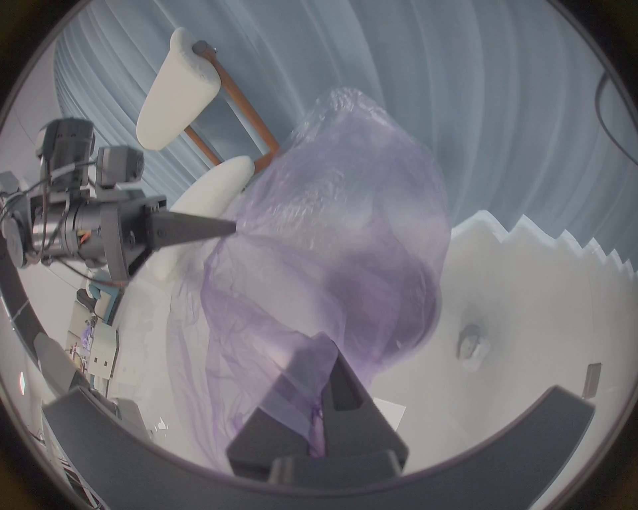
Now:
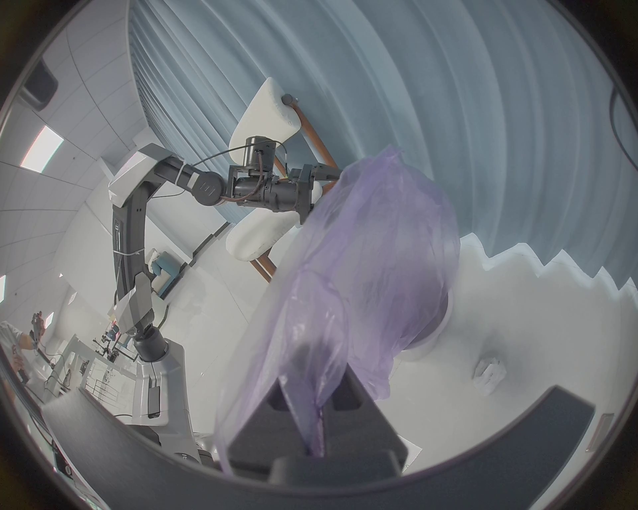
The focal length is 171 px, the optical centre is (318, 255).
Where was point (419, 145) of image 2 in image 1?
[376, 102]
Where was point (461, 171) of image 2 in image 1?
[423, 134]
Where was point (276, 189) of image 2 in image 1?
moved
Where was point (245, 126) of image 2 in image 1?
[153, 100]
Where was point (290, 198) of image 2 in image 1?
moved
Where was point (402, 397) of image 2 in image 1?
[389, 388]
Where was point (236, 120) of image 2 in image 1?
[148, 97]
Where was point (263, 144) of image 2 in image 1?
moved
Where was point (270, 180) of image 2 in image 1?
moved
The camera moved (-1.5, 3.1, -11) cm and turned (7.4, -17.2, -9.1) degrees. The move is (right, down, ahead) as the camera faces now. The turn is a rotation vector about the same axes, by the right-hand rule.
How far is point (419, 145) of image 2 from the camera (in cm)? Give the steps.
Same point in image 1: (376, 102)
Lens distortion: too large to triangulate
Depth by eye ≈ 37.3 cm
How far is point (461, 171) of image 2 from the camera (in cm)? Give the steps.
Same point in image 1: (423, 134)
Lens distortion: too large to triangulate
Depth by eye ≈ 38.9 cm
